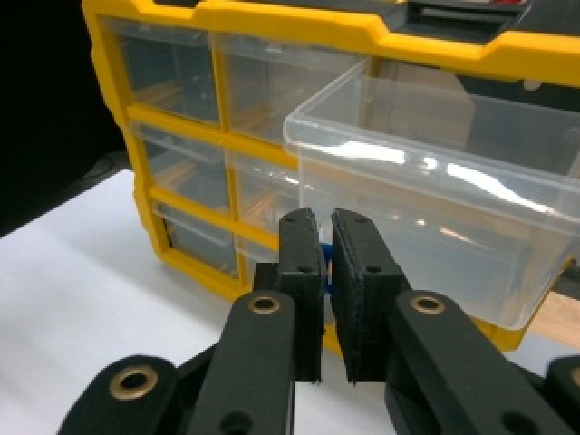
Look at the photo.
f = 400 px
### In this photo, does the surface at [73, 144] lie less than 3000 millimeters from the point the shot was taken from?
yes

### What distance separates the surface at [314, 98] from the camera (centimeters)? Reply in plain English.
In camera coordinates, the surface at [314, 98] has a depth of 18.1 centimeters.

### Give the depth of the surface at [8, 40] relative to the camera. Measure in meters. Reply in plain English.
Along the camera's viewing axis, the surface at [8, 40] is 1.155 meters out.

